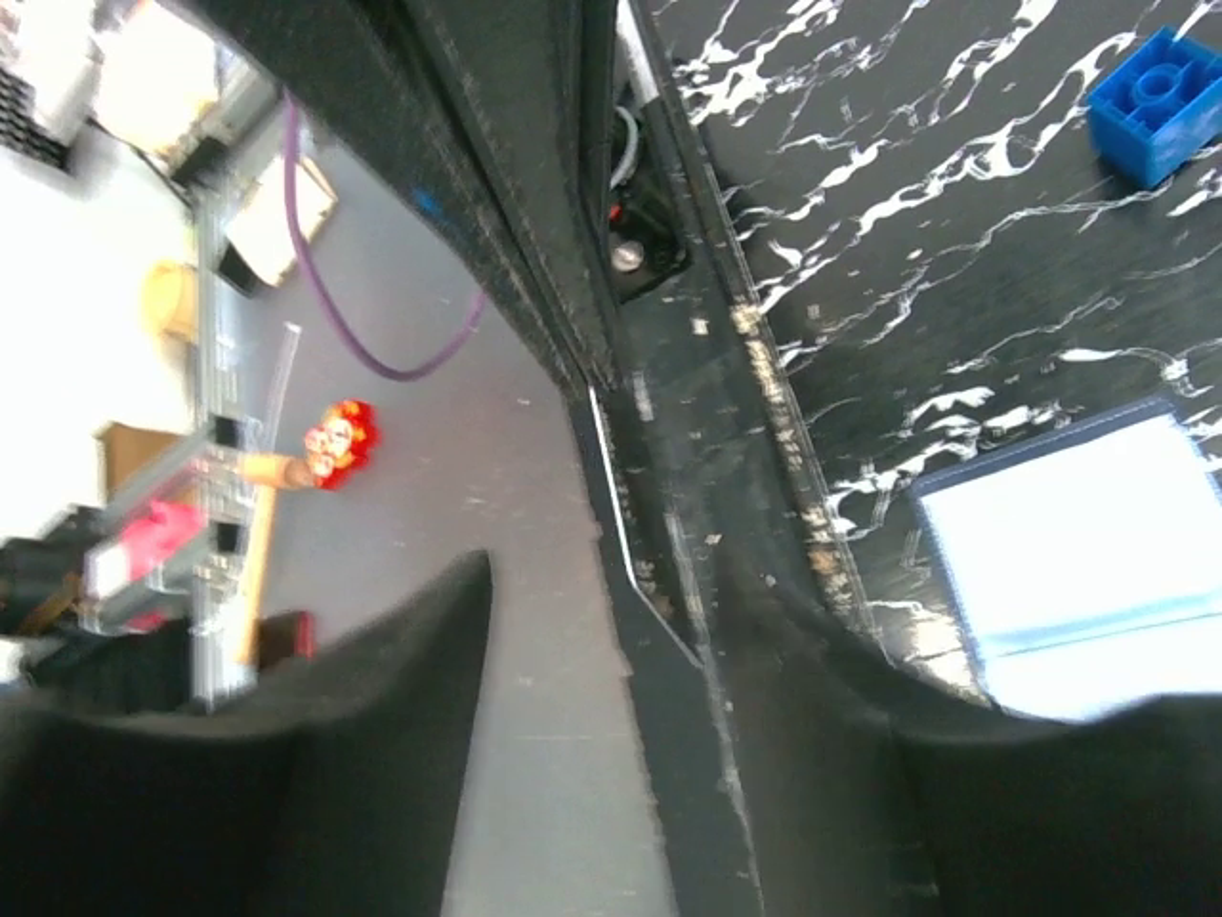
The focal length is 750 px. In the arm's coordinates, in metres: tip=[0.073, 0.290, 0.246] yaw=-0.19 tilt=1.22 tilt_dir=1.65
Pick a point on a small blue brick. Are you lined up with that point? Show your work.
Small blue brick: at (1156, 109)
Where the gripper would land if lowered straight down: (917, 623)
Offset right in the picture ~ 0.117 m
Offset up in the picture ~ 0.181 m
Picture right, in the arm's axes = (cos(yaw), sin(yaw)) = (cos(-0.19), sin(-0.19)) = (0.982, -0.189)
Picture up, in the arm's axes = (-sin(yaw), cos(yaw)) = (0.189, 0.982)
Move = offset right * picture right + offset up * picture up = 0.117 * (0.982, -0.189) + 0.181 * (0.189, 0.982) = (0.149, 0.156) m
Goal = tip + move = (0.073, 0.290) + (0.149, 0.156) = (0.222, 0.446) m
Length of the move = sqrt(0.149**2 + 0.156**2) = 0.216 m
Lined up (within 0.02 m)? 0.216 >= 0.02, so no
